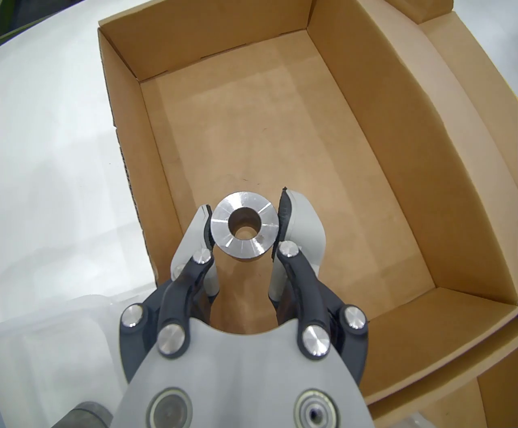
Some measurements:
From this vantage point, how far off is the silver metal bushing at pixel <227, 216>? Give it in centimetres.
11 cm.
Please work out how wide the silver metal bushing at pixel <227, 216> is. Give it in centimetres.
4 cm.
